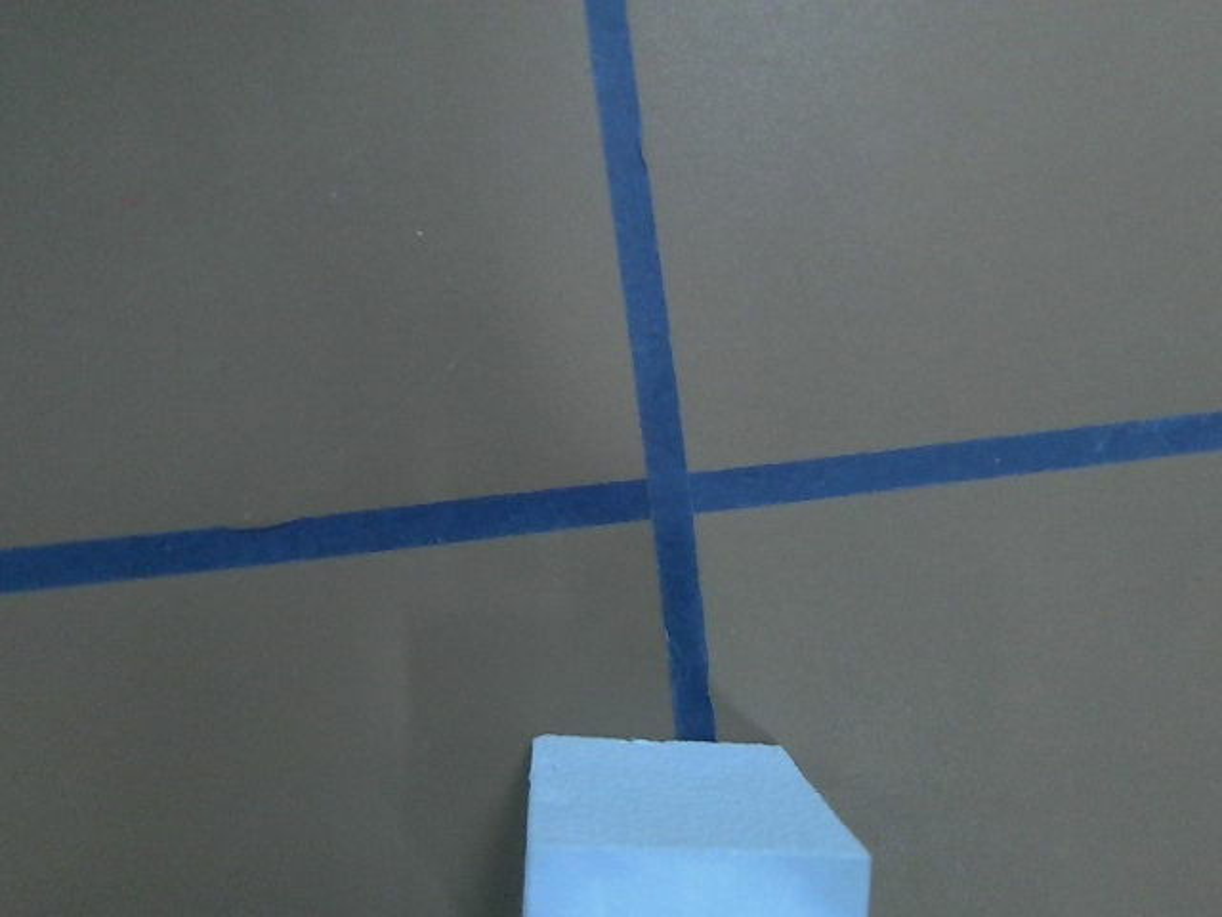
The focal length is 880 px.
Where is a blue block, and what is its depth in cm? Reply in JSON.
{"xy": [642, 830], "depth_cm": 15.2}
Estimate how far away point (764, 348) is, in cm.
21.3
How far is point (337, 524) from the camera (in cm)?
20.4
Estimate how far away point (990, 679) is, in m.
0.217
